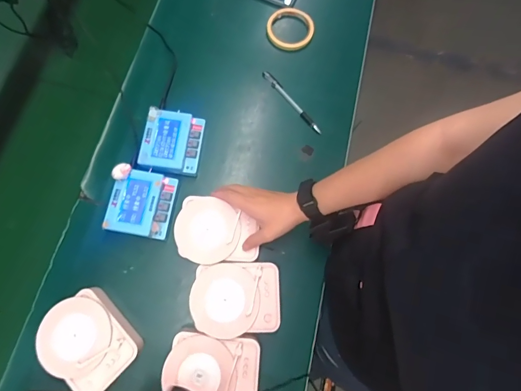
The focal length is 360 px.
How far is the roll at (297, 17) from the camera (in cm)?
73.0
